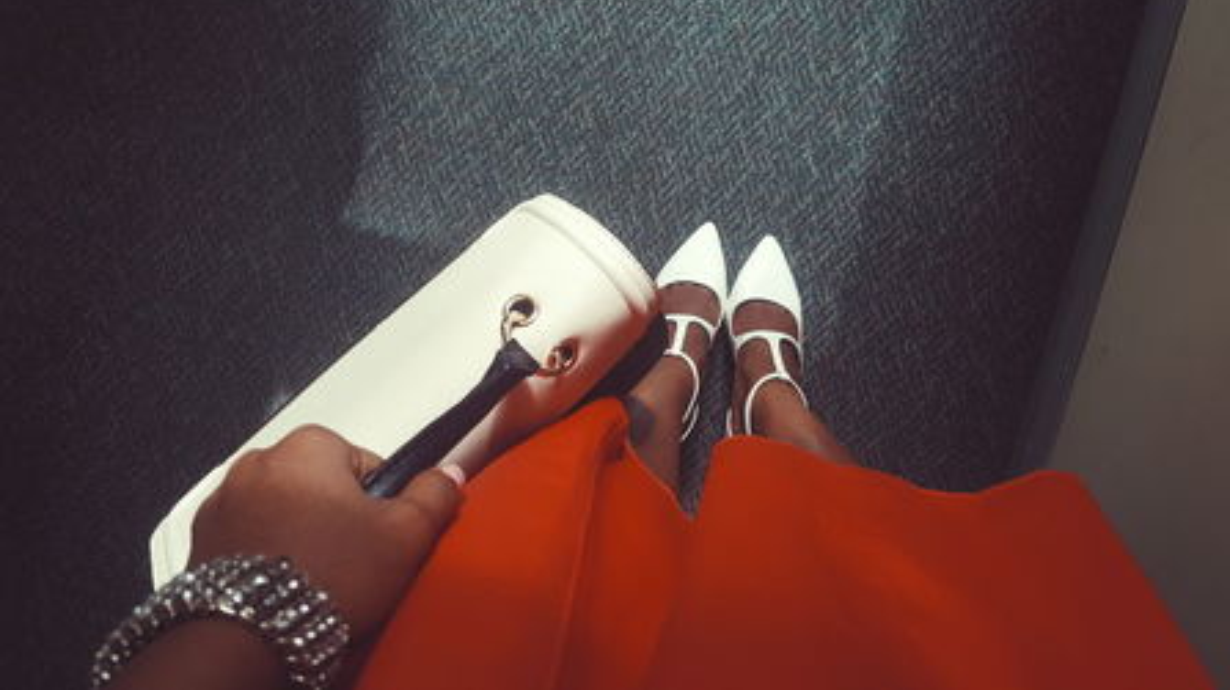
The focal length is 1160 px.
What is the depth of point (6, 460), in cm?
99.0
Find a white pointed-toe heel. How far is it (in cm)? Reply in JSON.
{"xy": [705, 276], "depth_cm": 100.2}
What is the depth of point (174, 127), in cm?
101.5
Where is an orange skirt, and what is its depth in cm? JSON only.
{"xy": [771, 584], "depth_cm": 59.4}
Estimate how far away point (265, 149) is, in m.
1.017
